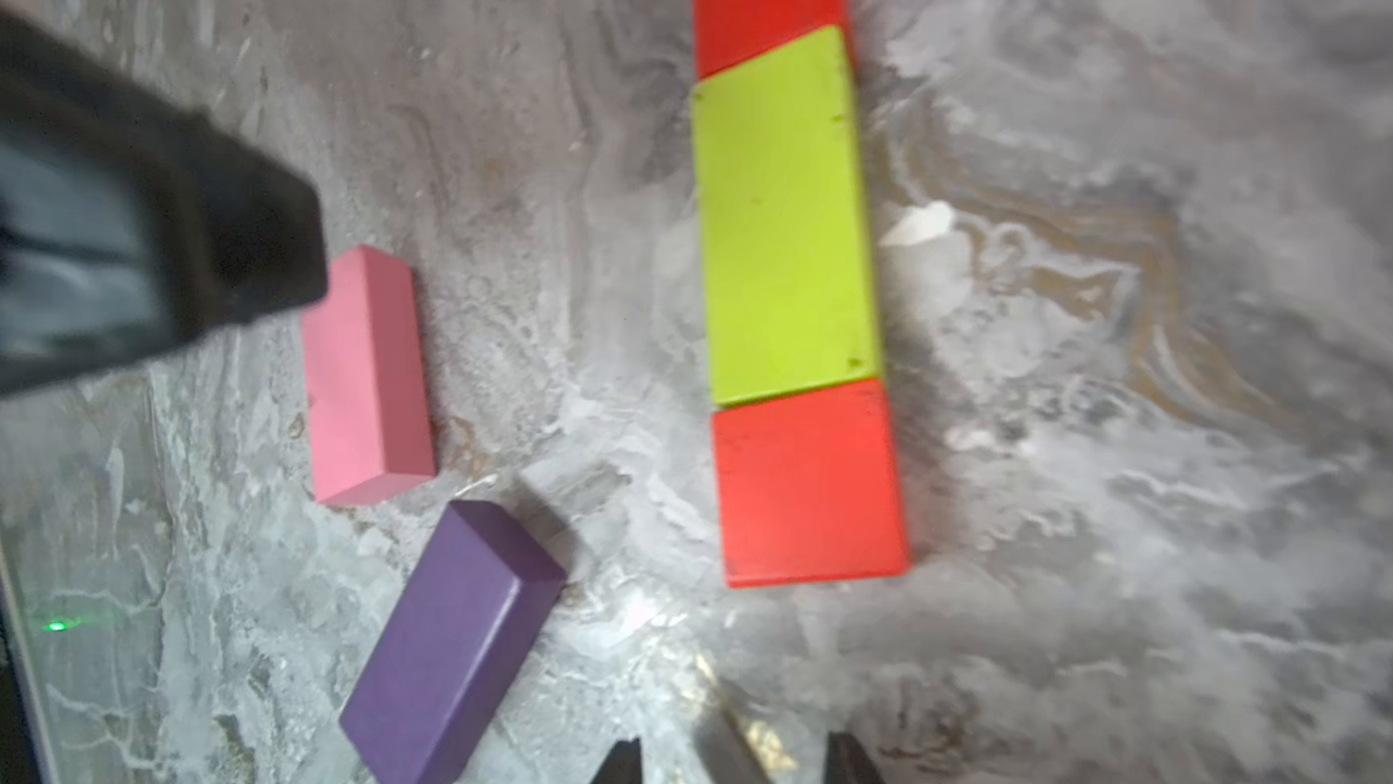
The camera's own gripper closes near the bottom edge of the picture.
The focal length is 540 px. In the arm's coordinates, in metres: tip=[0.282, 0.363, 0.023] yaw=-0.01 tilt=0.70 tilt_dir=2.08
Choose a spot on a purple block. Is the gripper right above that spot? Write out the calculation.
Purple block: pixel (483, 589)
Spot straight below the gripper: (760, 753)
Offset right in the image ≈ -0.057 m
Offset up in the image ≈ 0.027 m
Image right, in the arm's axes = (cos(yaw), sin(yaw)) = (cos(-0.01), sin(-0.01)) = (1.000, -0.010)
Image up, in the arm's axes = (-sin(yaw), cos(yaw)) = (0.010, 1.000)
Move = offset right × image right + offset up × image up = -0.057 × (1.000, -0.010) + 0.027 × (0.010, 1.000) = (-0.057, 0.028) m
New position = tip + move = (0.282, 0.363) + (-0.057, 0.028) = (0.225, 0.391) m
Distance to move = √((-0.057)² + 0.028²) = 0.064 m
Lined up (within 0.02 m)? 0.064 ≥ 0.02, so no
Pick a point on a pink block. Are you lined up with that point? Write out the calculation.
Pink block: pixel (371, 436)
Spot straight below the gripper: (760, 753)
Offset right in the image ≈ -0.097 m
Offset up in the image ≈ 0.060 m
Image right, in the arm's axes = (cos(yaw), sin(yaw)) = (cos(-0.01), sin(-0.01)) = (1.000, -0.010)
Image up, in the arm's axes = (-sin(yaw), cos(yaw)) = (0.010, 1.000)
Move = offset right × image right + offset up × image up = -0.097 × (1.000, -0.010) + 0.060 × (0.010, 1.000) = (-0.096, 0.061) m
New position = tip + move = (0.282, 0.363) + (-0.096, 0.061) = (0.186, 0.424) m
Distance to move = √((-0.096)² + 0.061²) = 0.114 m
Lined up (within 0.02 m)? 0.114 ≥ 0.02, so no
